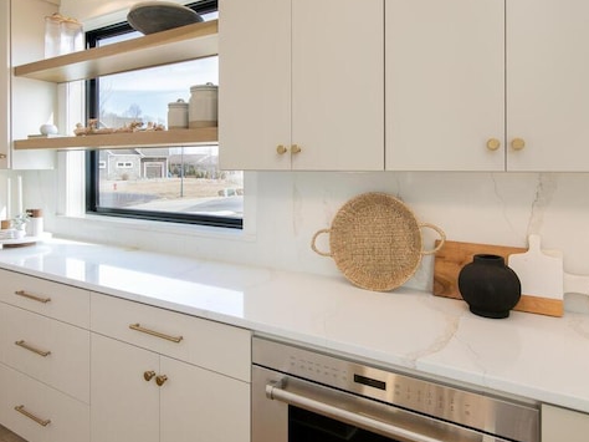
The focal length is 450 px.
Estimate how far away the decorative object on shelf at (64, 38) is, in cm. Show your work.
Endpoints: (57, 13), (57, 56)
Physical span ≈ 25.8 cm
Span in the image = 56 − 13 = 43 px
Distance = focal length × physical span / span in the image = 450 × 25.8 / 43 = 270.0 cm
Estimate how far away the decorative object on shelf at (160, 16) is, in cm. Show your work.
Endpoints: (129, 25), (196, 11)
Physical span ≈ 31.1 cm
Span in the image = √((196 − 129)² + (25 − 11)²) = 68 px
Distance = focal length × physical span / span in the image = 450 × 31.1 / 68 = 205.8 cm
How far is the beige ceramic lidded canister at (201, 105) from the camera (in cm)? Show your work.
Endpoints: (203, 84), (203, 127)
Physical span ≈ 18.5 cm
Span in the image = 127 − 84 = 43 px
Distance = focal length × physical span / span in the image = 450 × 18.5 / 43 = 193.6 cm
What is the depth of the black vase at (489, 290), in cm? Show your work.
Endpoints: (489, 253), (489, 318)
Physical span ≈ 19.5 cm
Span in the image = 318 − 253 = 65 px
Distance = focal length × physical span / span in the image = 450 × 19.5 / 65 = 135.0 cm
